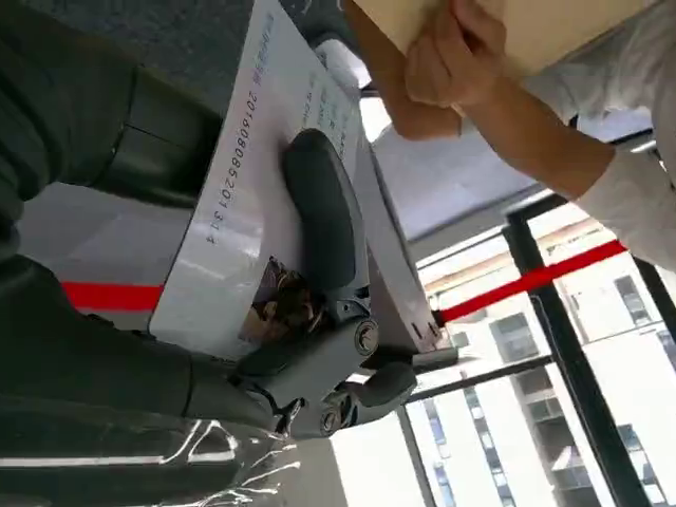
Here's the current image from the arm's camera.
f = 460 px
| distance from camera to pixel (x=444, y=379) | 348.9 centimeters. |
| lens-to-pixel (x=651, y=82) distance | 73.9 centimeters. |
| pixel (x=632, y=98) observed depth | 79.5 centimeters. |
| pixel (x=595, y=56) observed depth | 80.7 centimeters. |
